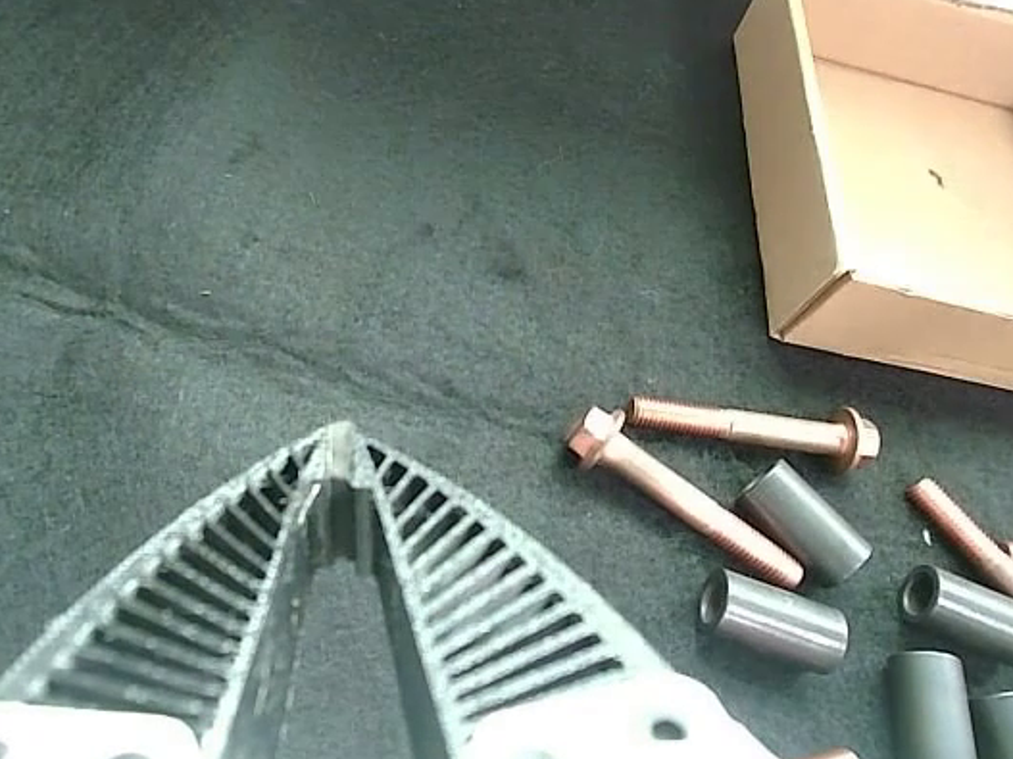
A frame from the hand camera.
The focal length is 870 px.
Verify: width of the sleeve > 0.03 meters? Write 1 for yes and 0 for no.
0

